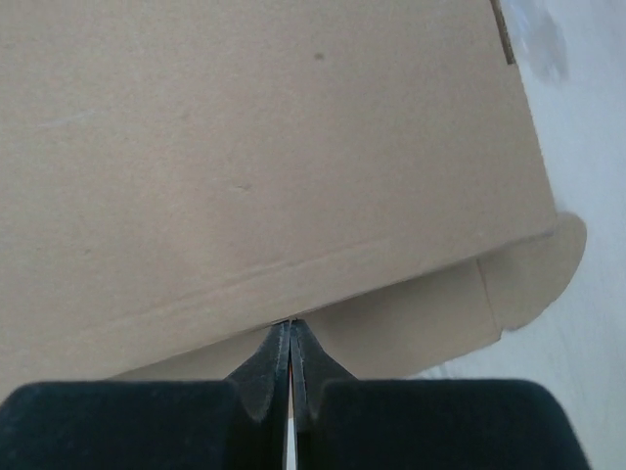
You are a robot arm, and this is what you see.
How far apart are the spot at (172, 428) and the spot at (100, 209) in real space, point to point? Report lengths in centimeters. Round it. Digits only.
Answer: 11
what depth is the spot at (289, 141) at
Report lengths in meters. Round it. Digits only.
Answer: 0.13
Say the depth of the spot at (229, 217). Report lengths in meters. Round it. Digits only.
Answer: 0.13
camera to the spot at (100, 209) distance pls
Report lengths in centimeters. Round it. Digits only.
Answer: 12
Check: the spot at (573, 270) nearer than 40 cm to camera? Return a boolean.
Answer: true
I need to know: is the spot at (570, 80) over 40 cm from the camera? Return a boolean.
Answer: false
